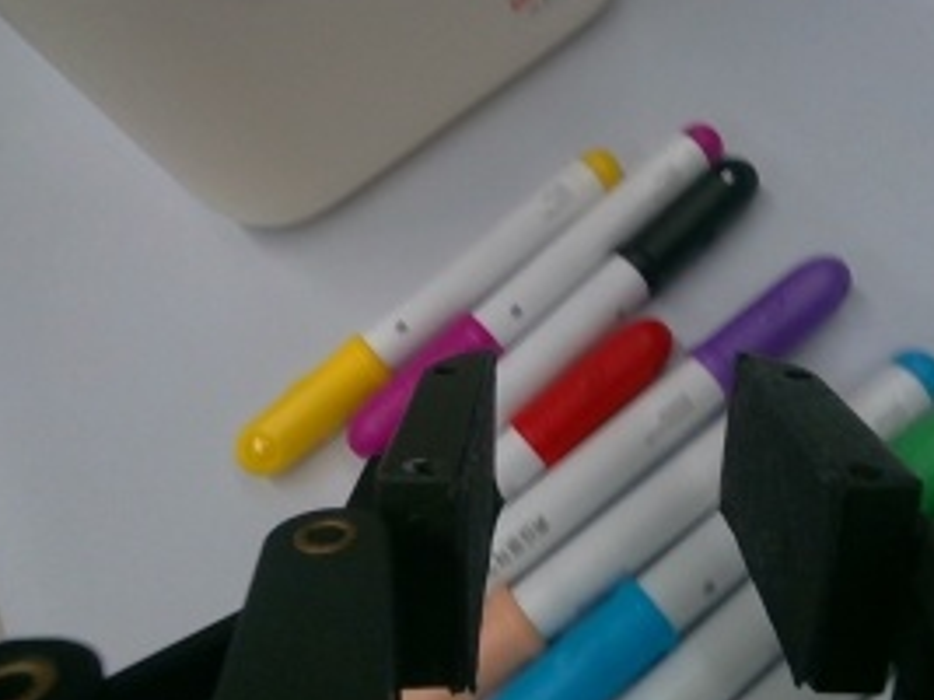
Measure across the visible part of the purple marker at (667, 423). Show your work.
Physical size ≈ 1.5 cm
Edges: (643, 394), (682, 440)
Apparent size = sqrt((682 - 643)^2 + (440 - 394)^2) = 60 px
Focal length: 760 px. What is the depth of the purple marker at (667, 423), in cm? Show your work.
Distance = focal length * physical size / apparent size = 760 * 1.5 / 60 = 19.0 cm
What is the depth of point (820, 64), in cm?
23.8
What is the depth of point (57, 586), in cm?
21.3
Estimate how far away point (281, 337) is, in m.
0.23
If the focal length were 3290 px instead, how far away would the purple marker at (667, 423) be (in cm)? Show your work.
Distance = focal length * physical size / apparent size = 3290 * 1.5 / 60 = 82.2 cm
